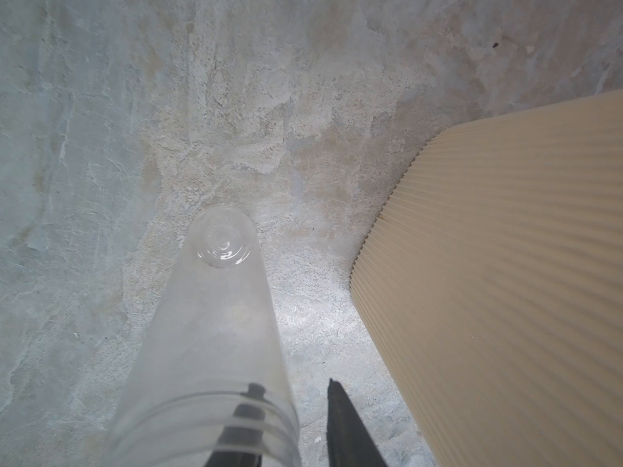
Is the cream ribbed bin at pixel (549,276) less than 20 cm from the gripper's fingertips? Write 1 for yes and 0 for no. 1
